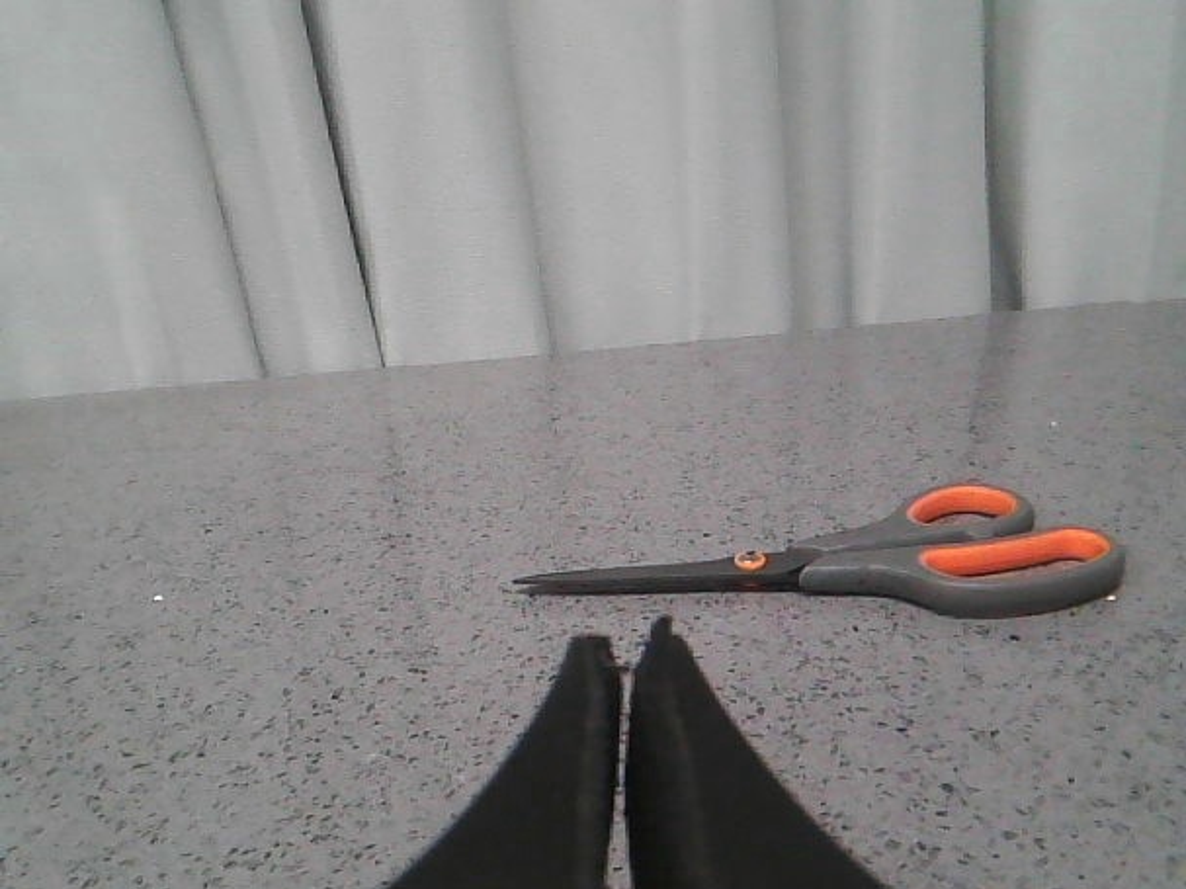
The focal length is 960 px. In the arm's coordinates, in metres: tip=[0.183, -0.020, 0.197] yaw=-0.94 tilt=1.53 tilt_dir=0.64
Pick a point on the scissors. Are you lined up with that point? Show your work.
Scissors: at (860, 563)
Going straight down, the gripper lands: below the picture
Error right in the picture ≈ 0.076 m
Error up in the picture ≈ 0.181 m
Picture right, in the arm's axes = (cos(yaw), sin(yaw)) = (cos(-0.94), sin(-0.94)) = (0.590, -0.808)
Picture up, in the arm's axes = (-sin(yaw), cos(yaw)) = (0.808, 0.590)
Move = error right * picture right + error up * picture up = 0.076 * (0.590, -0.808) + 0.181 * (0.808, 0.590) = (0.191, 0.045) m
Target = tip + move = (0.183, -0.020) + (0.191, 0.045) = (0.374, 0.025) m
Length of the move = sqrt(0.191^2 + 0.045^2) = 0.196 m
Lined up (within 0.02 m)? 0.196 >= 0.02, so no
